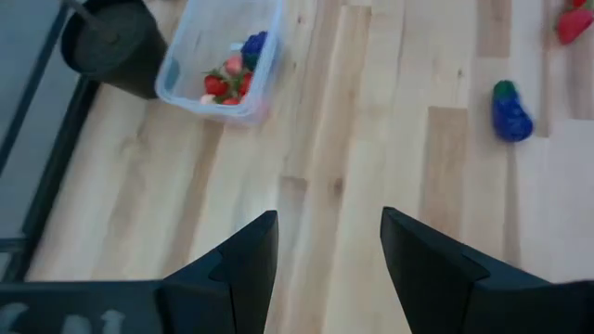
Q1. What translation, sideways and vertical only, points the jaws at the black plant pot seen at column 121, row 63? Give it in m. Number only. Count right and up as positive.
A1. (-0.220, 0.053)

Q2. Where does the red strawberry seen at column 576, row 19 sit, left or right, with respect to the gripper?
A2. right

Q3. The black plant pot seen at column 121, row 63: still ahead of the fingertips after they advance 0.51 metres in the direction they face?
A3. No.

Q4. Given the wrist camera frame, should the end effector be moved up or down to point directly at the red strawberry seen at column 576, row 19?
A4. up

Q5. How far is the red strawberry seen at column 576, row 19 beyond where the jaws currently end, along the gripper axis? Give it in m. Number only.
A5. 0.288

